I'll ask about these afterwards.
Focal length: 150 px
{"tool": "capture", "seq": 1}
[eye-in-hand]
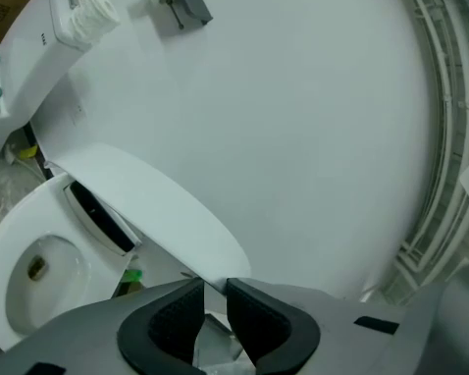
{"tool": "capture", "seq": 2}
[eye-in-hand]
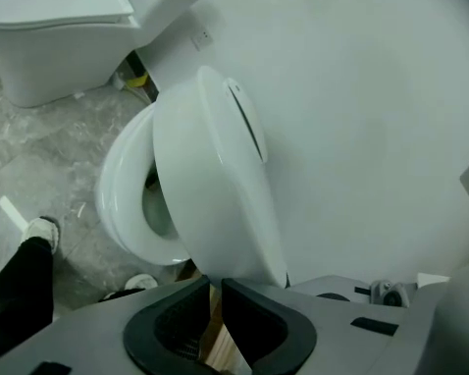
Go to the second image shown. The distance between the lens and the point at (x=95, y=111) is 0.474 m.
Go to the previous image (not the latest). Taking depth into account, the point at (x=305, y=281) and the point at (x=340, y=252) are 0.355 m apart.
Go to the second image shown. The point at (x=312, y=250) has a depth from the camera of 1.037 m.
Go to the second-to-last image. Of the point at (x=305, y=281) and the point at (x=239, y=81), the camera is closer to the point at (x=239, y=81).
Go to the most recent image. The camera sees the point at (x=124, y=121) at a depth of 0.596 m.
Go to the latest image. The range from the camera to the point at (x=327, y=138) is 0.605 m.
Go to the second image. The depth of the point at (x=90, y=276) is 0.339 m.
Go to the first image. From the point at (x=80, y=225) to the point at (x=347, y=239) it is 1.416 m.
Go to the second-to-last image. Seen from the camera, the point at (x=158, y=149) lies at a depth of 0.525 m.
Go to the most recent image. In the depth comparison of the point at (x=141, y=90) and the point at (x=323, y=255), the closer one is the point at (x=141, y=90).
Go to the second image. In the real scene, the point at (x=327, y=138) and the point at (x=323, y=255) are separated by 0.902 m, point to point.
